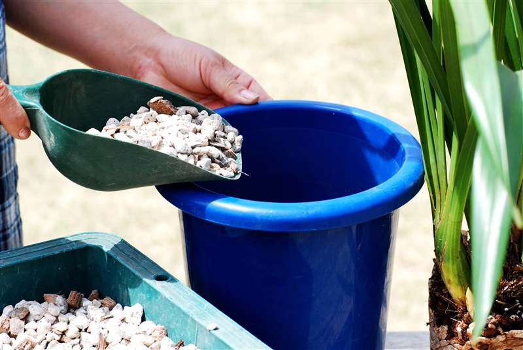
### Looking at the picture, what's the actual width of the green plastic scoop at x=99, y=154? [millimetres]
about 98mm

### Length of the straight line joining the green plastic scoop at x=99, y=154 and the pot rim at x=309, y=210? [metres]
about 0.177m

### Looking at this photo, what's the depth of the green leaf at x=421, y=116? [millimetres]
about 758mm

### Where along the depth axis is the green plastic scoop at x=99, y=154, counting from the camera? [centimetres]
about 72.3cm

